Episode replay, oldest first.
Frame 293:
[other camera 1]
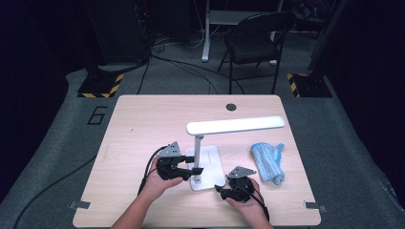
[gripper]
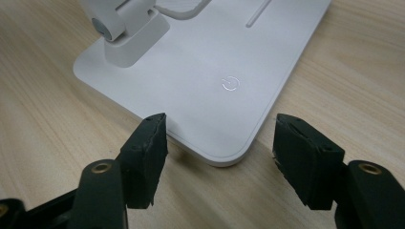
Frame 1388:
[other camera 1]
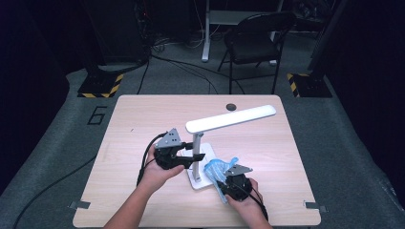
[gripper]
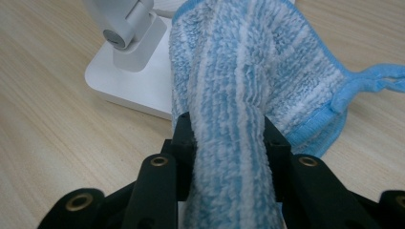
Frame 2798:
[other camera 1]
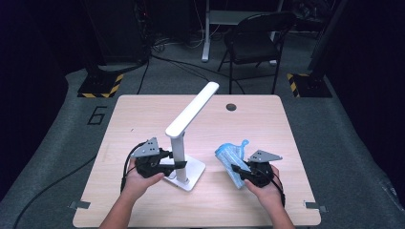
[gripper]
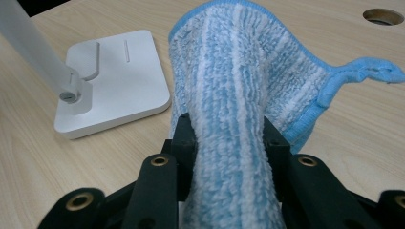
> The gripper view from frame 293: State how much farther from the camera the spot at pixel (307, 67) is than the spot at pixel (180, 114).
approximately 34 millimetres
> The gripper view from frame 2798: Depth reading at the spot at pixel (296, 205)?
approximately 61 millimetres
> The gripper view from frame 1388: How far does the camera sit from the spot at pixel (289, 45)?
approximately 100 millimetres
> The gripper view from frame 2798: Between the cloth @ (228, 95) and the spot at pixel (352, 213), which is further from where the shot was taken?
the cloth @ (228, 95)
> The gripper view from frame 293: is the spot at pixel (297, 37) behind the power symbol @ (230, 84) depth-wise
yes
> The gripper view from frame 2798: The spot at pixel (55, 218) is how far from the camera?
approximately 52 millimetres
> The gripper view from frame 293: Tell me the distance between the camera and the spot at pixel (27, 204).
approximately 107 millimetres
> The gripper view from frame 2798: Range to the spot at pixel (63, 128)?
approximately 209 millimetres
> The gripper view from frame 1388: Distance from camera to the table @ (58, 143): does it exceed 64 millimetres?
yes
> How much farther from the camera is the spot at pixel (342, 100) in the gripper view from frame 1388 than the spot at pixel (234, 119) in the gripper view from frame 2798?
24 millimetres
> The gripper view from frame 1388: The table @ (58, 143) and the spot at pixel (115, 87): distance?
approximately 51 millimetres
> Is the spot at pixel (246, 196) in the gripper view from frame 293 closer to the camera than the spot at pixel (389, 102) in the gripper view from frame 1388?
yes
